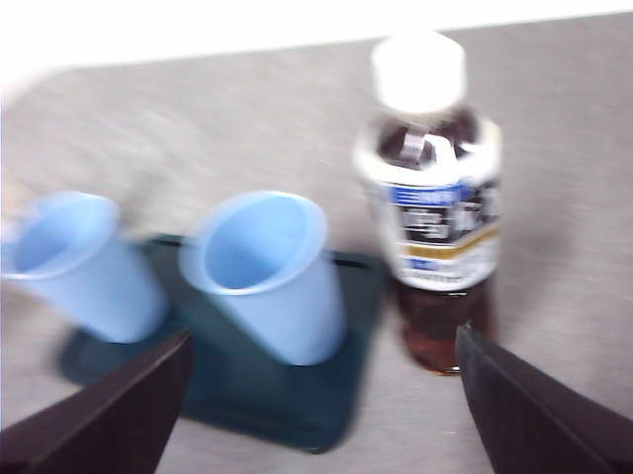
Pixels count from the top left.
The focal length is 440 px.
Which side of the bottle seen at (427, 158) would I tap, right or left as seen in the image, to move it closer to the cup?

Right

If this photo were flipped vertically, would the cup appear on the right or left side of the gripper?

Left

If the image centre were the origin and the x-axis pointed left, would the bottle seen at (427, 158)'s x value be negative or positive?

Negative

